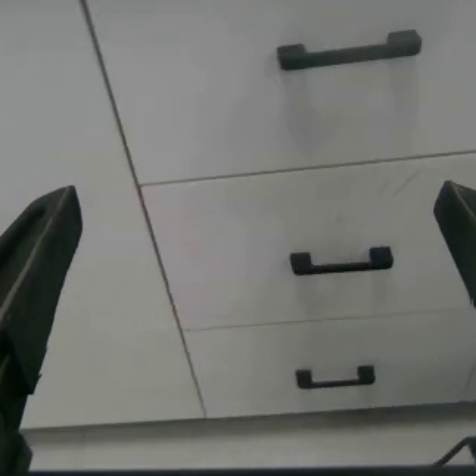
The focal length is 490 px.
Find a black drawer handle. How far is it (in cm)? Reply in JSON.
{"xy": [401, 46], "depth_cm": 33.6}
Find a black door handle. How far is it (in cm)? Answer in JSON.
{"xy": [301, 260], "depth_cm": 48.7}
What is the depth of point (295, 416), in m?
0.813
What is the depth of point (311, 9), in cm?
33.5
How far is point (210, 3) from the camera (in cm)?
33.1
